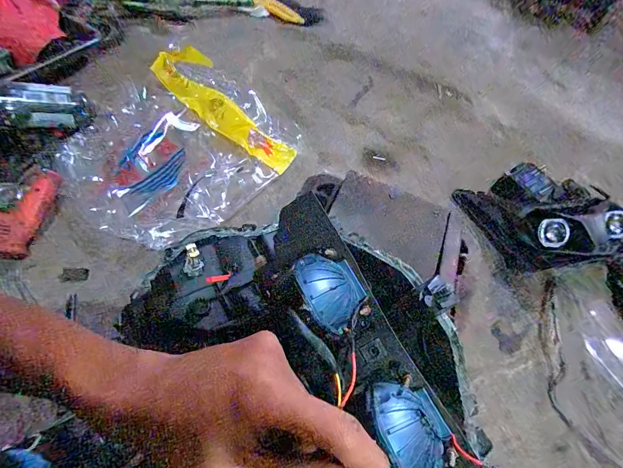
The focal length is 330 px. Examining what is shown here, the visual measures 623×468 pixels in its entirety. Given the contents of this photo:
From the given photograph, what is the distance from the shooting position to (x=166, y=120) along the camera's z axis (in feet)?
2.562

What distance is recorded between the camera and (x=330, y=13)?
1237mm

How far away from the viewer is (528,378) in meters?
0.646

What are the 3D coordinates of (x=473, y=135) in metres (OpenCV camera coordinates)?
(0.539, -0.328, 1.094)

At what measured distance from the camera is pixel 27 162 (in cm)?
68.1

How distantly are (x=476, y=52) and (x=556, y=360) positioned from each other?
1192 millimetres

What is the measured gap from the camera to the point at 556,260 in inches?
29.85

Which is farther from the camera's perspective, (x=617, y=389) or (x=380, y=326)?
(x=617, y=389)

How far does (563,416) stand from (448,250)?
466 mm

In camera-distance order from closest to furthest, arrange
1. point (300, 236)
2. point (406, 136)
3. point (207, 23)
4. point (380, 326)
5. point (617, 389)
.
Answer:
point (380, 326), point (300, 236), point (617, 389), point (406, 136), point (207, 23)

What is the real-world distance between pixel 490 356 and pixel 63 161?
98.0 cm

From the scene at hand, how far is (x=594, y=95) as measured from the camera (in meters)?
1.328

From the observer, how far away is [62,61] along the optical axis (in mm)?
753

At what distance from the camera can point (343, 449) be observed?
0.161 metres

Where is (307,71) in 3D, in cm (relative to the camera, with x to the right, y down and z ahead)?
(-1.5, -54.0, 109.1)

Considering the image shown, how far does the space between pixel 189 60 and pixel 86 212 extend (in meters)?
0.451

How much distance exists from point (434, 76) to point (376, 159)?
481 millimetres

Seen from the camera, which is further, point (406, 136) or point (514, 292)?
point (406, 136)

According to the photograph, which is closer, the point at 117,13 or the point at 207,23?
the point at 117,13

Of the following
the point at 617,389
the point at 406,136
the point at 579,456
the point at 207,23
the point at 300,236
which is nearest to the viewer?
the point at 300,236

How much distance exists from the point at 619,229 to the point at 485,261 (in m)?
0.288

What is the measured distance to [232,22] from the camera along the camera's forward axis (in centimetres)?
114.8

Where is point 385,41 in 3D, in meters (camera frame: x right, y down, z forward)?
(0.263, -0.683, 1.168)
